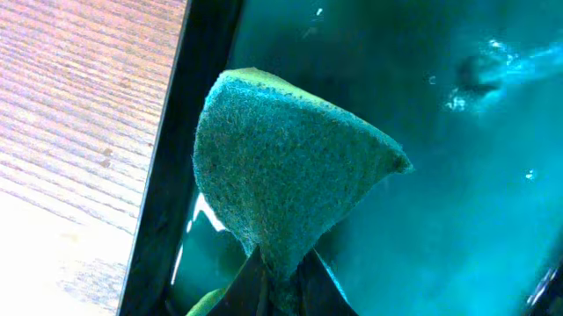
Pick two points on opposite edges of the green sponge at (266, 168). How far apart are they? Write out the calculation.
Physical size ≈ 5.2 cm
Endpoints: (199, 116), (335, 223)
Size in pixels = √((335 - 199)² + (223 - 116)²) = 173 px
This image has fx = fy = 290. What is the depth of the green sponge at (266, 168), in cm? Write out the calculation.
Depth = focal length · physical size / size in pixels = 290 · 5.2 / 173 = 8.7 cm
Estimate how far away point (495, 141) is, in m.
0.13
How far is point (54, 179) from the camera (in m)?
0.14
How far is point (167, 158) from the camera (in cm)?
13.1
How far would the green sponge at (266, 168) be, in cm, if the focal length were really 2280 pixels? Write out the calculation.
Depth = focal length · physical size / size in pixels = 2280 · 5.2 / 173 = 68.5 cm
